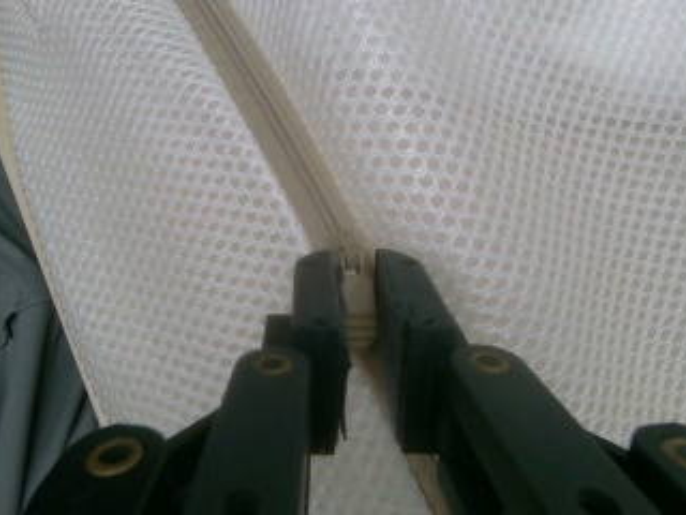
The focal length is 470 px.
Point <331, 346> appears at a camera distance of 0.08 metres.
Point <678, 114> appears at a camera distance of 0.13 metres.
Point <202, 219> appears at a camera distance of 0.12 metres.
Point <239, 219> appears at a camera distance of 0.11 metres.
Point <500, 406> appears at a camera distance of 0.06 metres.
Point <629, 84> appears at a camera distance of 0.14 metres.
